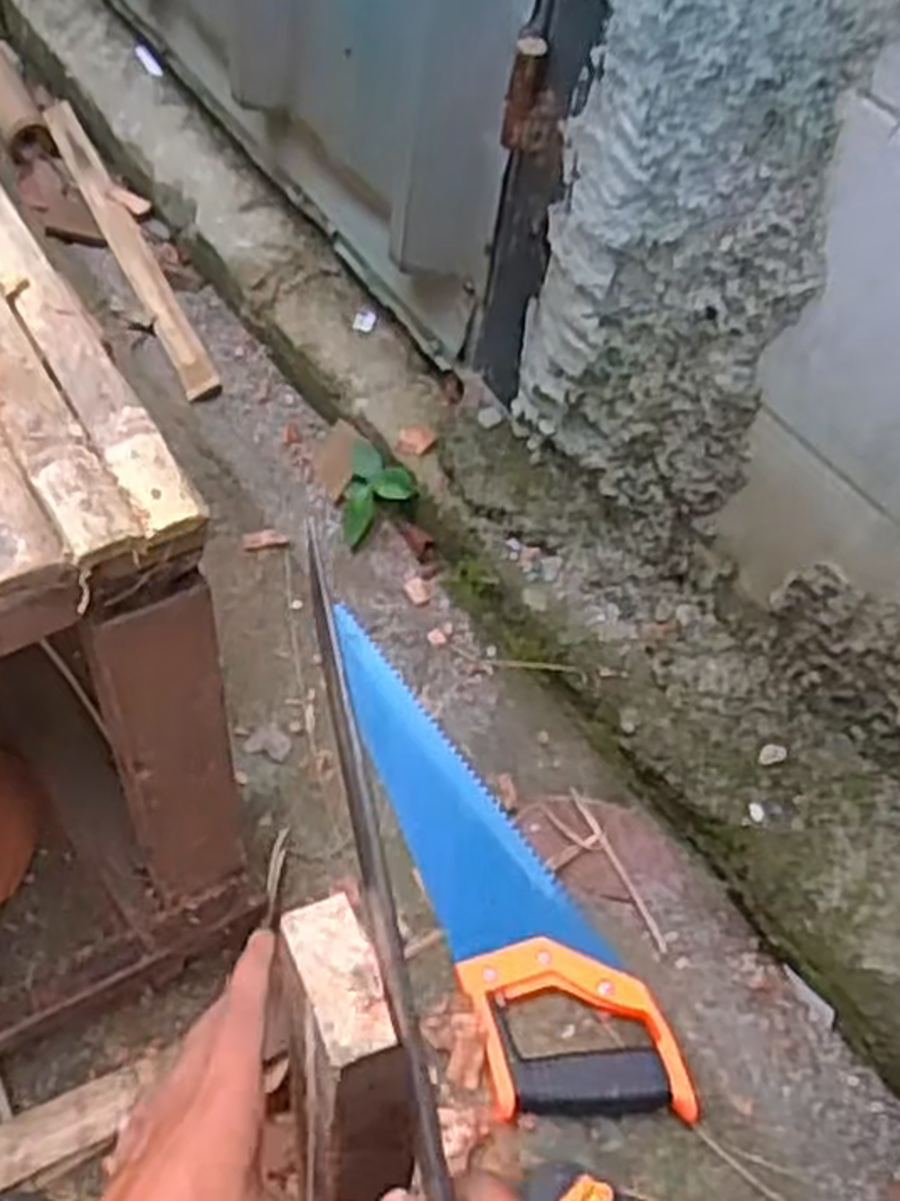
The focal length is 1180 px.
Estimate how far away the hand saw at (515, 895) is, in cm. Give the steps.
Opposite edges: (338, 603), (526, 1112)
Actual size ≈ 38.7 cm
Apparent size = √((526 - 338)² + (1112 - 603)²) = 543 px
Distance from the camera = focal length · actual size / apparent size = 1180 · 38.7 / 543 = 84.1 cm
